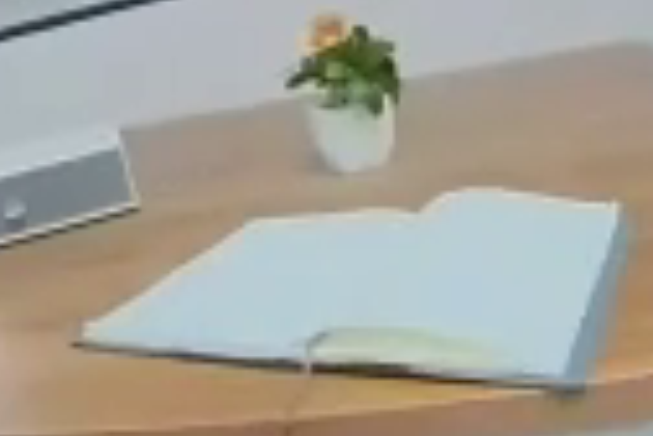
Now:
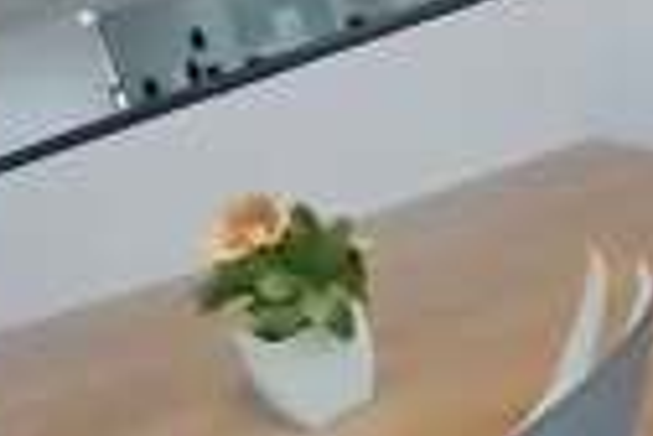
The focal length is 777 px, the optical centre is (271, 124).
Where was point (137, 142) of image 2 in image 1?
out of view
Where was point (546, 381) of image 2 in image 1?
[500, 161]
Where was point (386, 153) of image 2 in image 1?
[460, 25]
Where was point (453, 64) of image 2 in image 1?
out of view
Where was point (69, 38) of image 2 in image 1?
out of view
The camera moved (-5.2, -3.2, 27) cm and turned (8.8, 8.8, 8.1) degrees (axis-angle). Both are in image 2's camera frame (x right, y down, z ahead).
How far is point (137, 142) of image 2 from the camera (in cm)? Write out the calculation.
Same point in image 1: out of view, so can't triangulate
Estimated depth ≈ 106.8 cm
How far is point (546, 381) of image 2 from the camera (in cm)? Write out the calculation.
Same point in image 1: (500, 161)
Lens distortion: too large to triangulate
Estimated depth ≈ 43.5 cm
